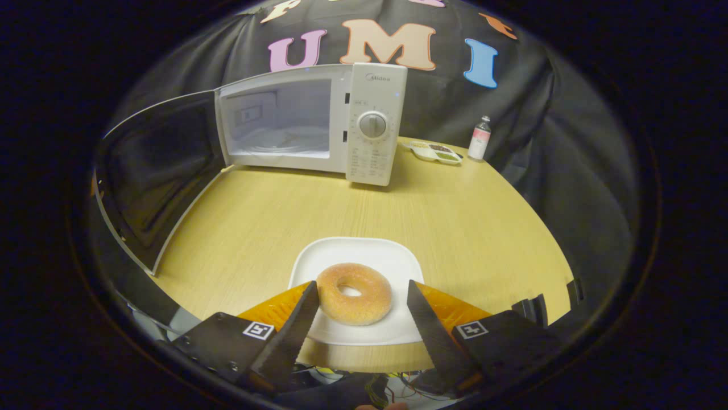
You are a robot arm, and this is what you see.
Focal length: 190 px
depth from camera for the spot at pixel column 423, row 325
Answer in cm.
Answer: Roughly 10 cm
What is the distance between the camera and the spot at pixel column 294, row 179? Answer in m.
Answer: Roughly 0.34 m
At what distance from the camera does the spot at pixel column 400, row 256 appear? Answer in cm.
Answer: Roughly 22 cm
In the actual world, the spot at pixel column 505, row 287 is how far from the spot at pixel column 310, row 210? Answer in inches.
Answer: Roughly 13 in
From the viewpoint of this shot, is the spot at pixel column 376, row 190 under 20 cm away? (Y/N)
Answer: N
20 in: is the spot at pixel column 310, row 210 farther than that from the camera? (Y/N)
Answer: N
